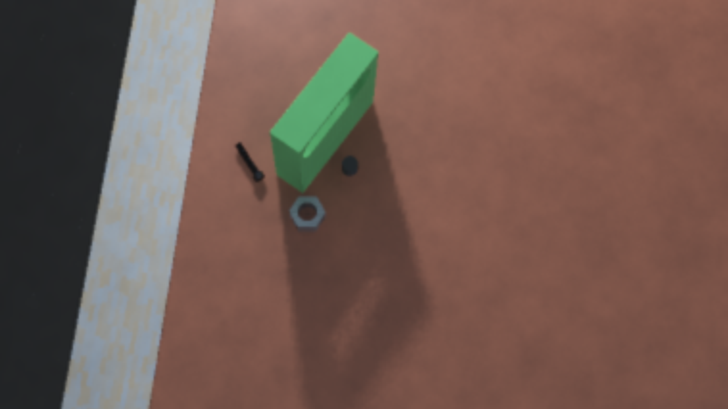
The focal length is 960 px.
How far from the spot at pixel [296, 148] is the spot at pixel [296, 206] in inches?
3.9
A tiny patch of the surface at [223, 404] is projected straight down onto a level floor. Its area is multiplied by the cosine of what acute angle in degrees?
0
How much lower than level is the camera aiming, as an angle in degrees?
71
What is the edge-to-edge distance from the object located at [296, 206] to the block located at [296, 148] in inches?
0.4
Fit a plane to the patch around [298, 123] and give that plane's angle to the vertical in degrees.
90
